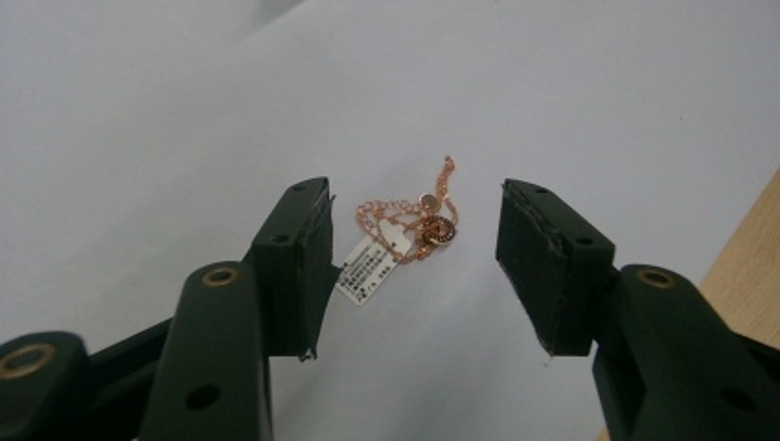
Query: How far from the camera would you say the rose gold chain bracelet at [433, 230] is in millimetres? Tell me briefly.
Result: Maybe 153 mm.
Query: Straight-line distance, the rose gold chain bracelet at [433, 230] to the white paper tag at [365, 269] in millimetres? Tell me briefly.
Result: Around 30 mm, point to point.
